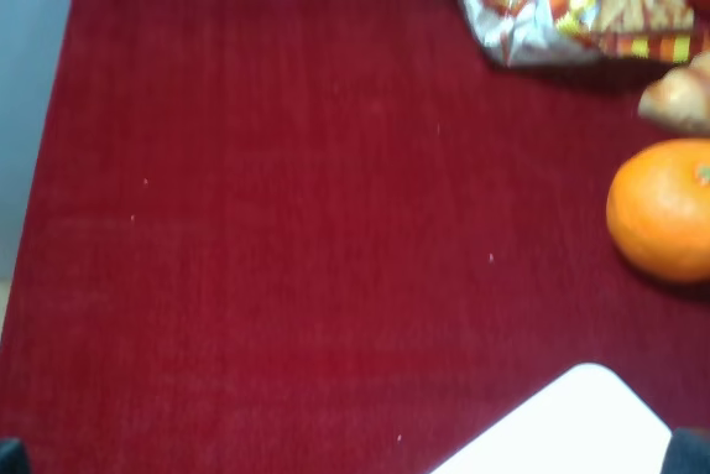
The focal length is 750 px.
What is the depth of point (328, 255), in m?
0.426
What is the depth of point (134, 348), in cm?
40.5
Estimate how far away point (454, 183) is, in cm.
44.5
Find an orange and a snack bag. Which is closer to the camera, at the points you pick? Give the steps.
Orange: pixel (658, 194), depth: about 38.0 cm
Snack bag: pixel (518, 31), depth: about 46.4 cm
Comparison: 38.0 < 46.4
Closer to the camera: orange
